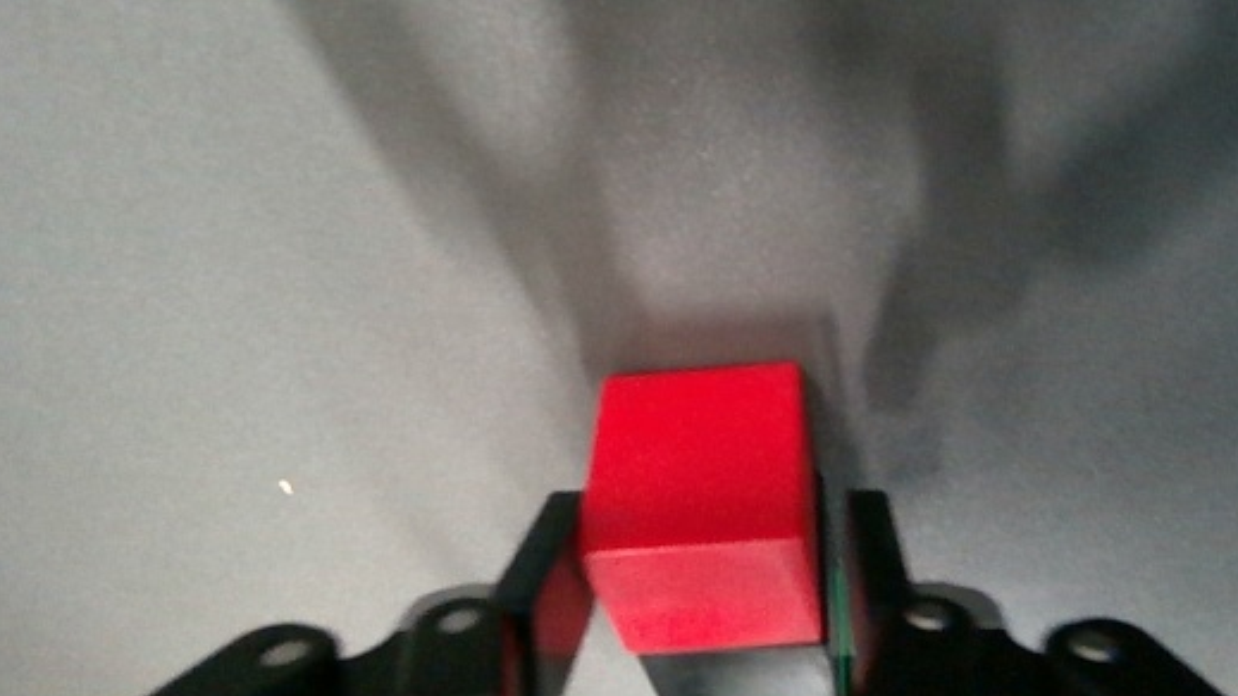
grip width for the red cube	3.6 cm
